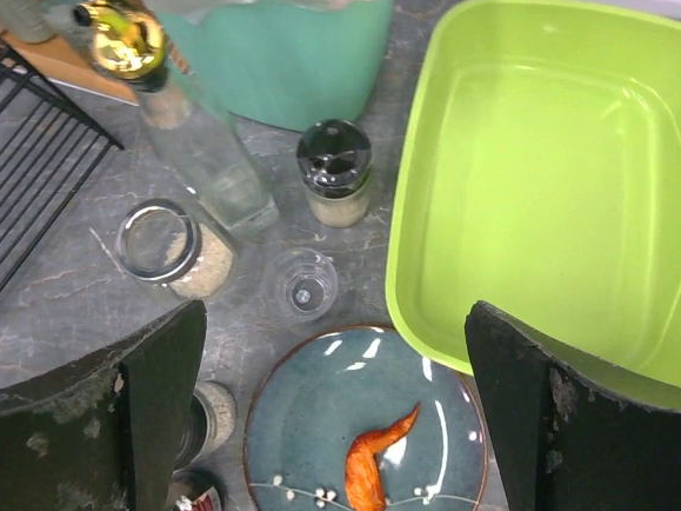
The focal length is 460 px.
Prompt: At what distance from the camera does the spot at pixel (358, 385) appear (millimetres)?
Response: 427 millimetres

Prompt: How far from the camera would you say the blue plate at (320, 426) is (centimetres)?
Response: 42.0 centimetres

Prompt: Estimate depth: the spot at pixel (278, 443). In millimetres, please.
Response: 413 millimetres

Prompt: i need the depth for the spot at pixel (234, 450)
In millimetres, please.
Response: 427 millimetres

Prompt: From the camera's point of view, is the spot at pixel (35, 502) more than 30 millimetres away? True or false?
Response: true

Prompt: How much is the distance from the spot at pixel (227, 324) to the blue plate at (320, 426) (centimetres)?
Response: 13.3 centimetres

